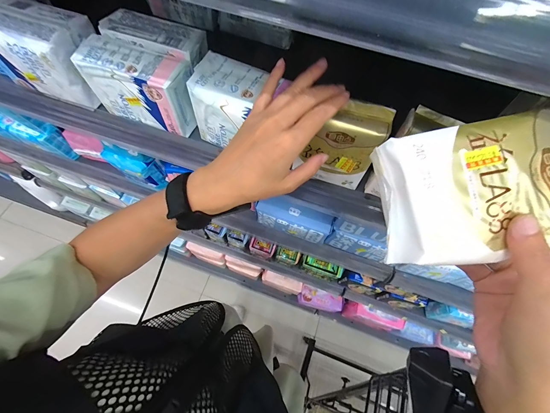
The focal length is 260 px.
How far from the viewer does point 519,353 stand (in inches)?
6.25

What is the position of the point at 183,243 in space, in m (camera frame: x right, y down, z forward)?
(-0.362, 0.145, 1.018)

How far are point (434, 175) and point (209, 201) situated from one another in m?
0.184

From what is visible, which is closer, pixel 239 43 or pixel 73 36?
pixel 73 36

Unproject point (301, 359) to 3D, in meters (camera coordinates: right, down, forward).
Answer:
(0.122, 0.709, 1.189)

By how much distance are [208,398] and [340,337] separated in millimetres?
1049

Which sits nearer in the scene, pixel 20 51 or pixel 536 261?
pixel 536 261

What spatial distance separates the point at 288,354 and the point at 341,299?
409 mm

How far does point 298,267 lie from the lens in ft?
2.737

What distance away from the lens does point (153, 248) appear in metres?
0.289

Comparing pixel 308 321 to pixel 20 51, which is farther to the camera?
pixel 308 321

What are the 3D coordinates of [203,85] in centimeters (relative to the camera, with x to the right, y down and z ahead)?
(-8.0, -13.5, 28.6)

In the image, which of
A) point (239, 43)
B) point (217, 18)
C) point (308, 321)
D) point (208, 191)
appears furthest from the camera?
point (308, 321)

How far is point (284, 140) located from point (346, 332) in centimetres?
114.4

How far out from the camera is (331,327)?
1.179 m

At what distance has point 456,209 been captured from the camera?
6.55 inches

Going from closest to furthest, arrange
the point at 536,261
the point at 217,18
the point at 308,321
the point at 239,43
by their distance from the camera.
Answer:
the point at 536,261, the point at 217,18, the point at 239,43, the point at 308,321

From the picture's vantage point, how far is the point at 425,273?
0.506 meters

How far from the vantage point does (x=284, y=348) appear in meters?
1.225

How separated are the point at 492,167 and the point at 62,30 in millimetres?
452

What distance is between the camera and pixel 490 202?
6.52 inches

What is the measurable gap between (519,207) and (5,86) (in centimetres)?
61.8

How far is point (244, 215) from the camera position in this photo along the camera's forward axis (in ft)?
1.839
